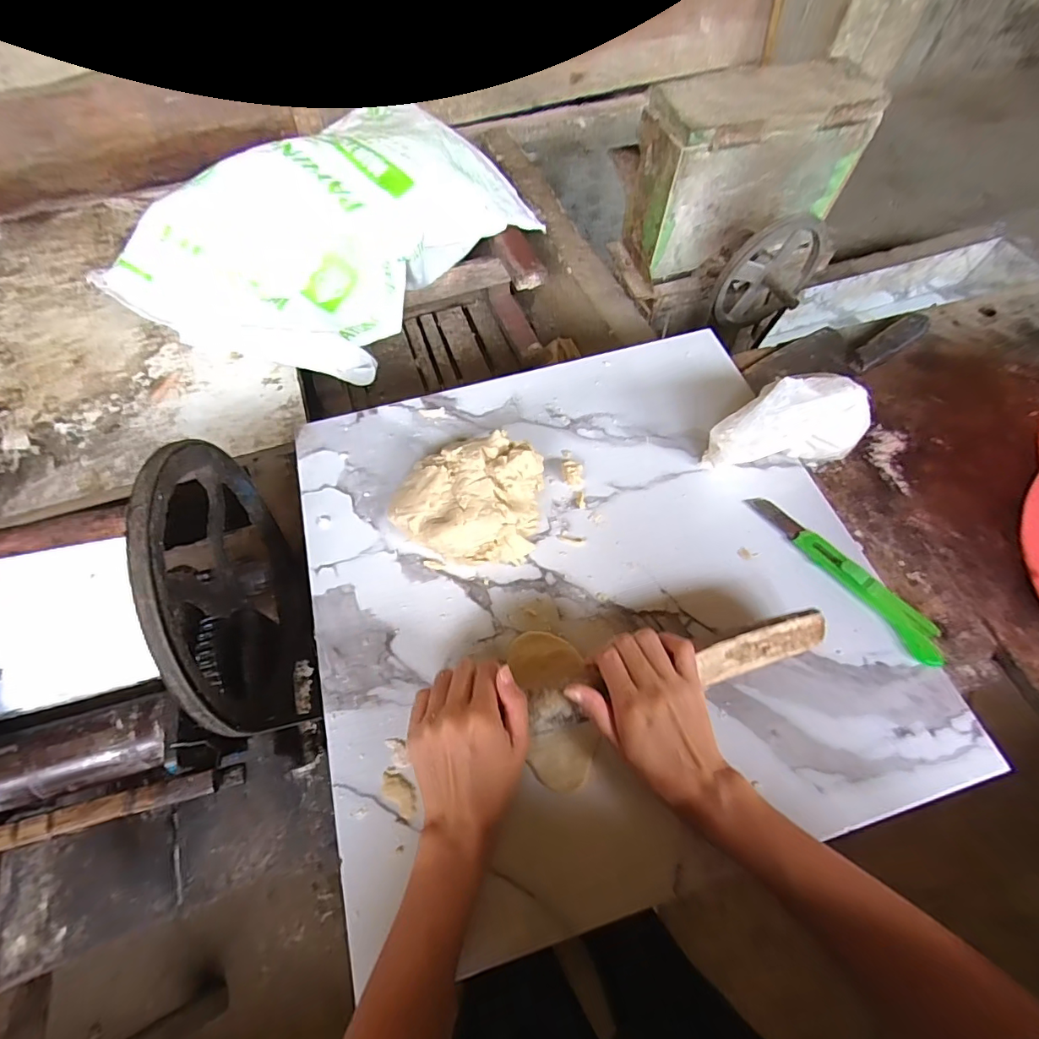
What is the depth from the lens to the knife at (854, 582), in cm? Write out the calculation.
Edge pixels: (759, 497), (943, 666)
Real size across the view ≈ 22.4 cm
Apparent size = √((943 - 759)² + (666 - 497)²) = 250 px
Focal length ≈ 500 px
Depth = focal length · real size / apparent size = 500 · 22.4 / 250 = 44.8 cm
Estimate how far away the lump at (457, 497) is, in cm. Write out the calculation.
Edge pixels: (388, 515), (543, 516)
Real size across the view ≈ 14.0 cm
Apparent size = √((543 - 388)² + (516 - 515)²) = 155 px
Depth = focal length · real size / apparent size = 500 · 14.0 / 155 = 45.2 cm
